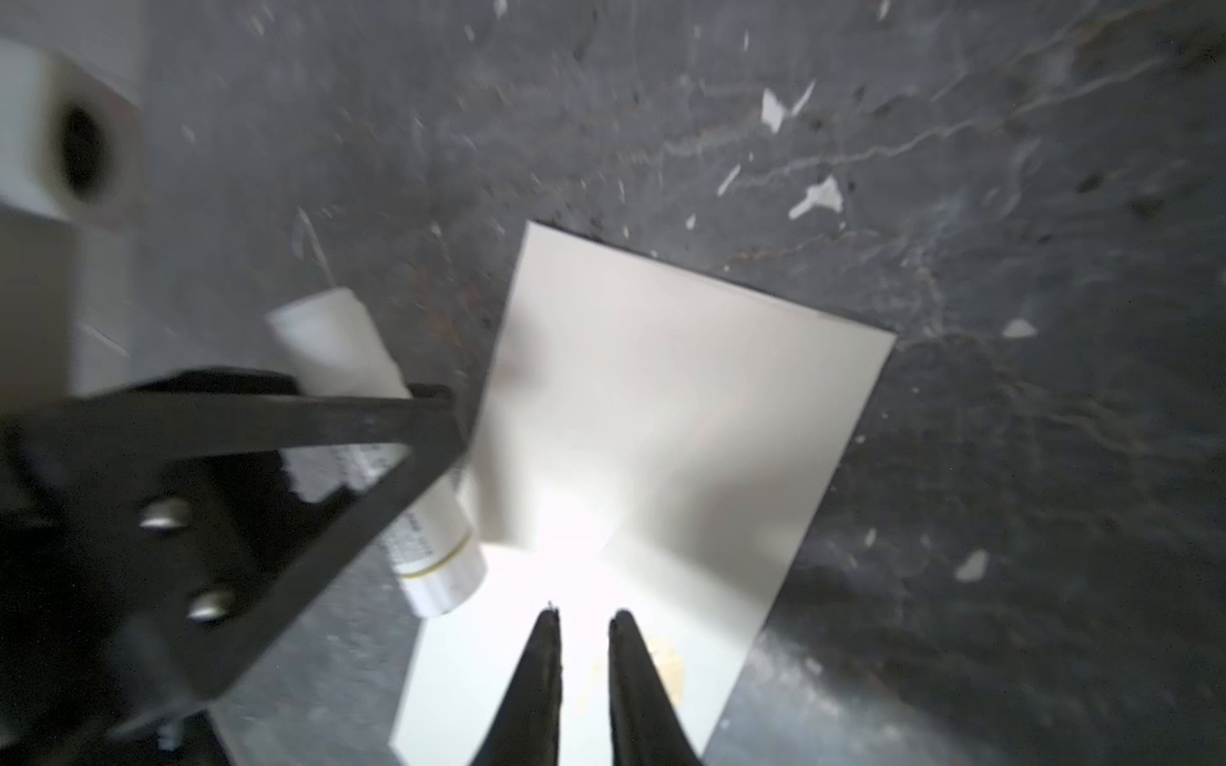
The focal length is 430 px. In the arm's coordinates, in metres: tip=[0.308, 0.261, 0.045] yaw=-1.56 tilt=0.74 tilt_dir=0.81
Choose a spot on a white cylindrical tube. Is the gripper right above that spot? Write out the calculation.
White cylindrical tube: pixel (91, 120)
Going straight down, the gripper lands at: (648, 571)
Gap right in the picture ≈ -0.100 m
Gap up in the picture ≈ 0.109 m
Picture right, in the arm's axes = (cos(yaw), sin(yaw)) = (cos(-1.56), sin(-1.56)) = (0.011, -1.000)
Picture up, in the arm's axes = (-sin(yaw), cos(yaw)) = (1.000, 0.011)
Move = gap right × picture right + gap up × picture up = -0.100 × (0.011, -1.000) + 0.109 × (1.000, 0.011) = (0.108, 0.101) m
New position = tip + move = (0.308, 0.261) + (0.108, 0.101) = (0.416, 0.362) m
Distance to move = √(0.108² + 0.101²) = 0.148 m
Lined up (within 0.02 m)? 0.148 ≥ 0.02, so no
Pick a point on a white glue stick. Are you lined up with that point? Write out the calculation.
White glue stick: pixel (325, 330)
Going straight down, the gripper lands at: (648, 571)
Gap right in the picture ≈ -0.065 m
Gap up in the picture ≈ 0.064 m
Picture right, in the arm's axes = (cos(yaw), sin(yaw)) = (cos(-1.56), sin(-1.56)) = (0.011, -1.000)
Picture up, in the arm's axes = (-sin(yaw), cos(yaw)) = (1.000, 0.011)
Move = gap right × picture right + gap up × picture up = -0.065 × (0.011, -1.000) + 0.064 × (1.000, 0.011) = (0.063, 0.066) m
New position = tip + move = (0.308, 0.261) + (0.063, 0.066) = (0.371, 0.327) m
Distance to move = √(0.063² + 0.066²) = 0.091 m
Lined up (within 0.02 m)? 0.091 ≥ 0.02, so no
